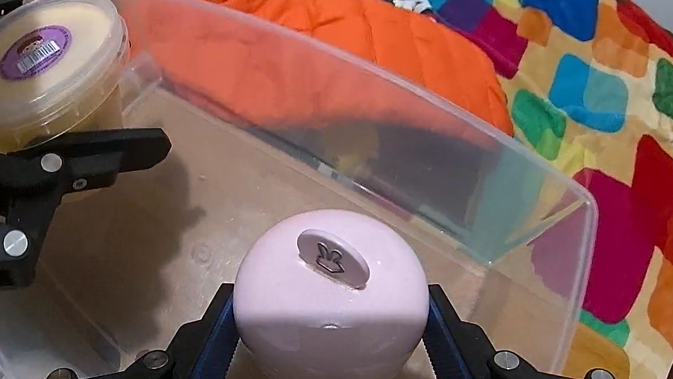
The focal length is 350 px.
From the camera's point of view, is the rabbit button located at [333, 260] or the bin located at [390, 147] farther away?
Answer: the bin
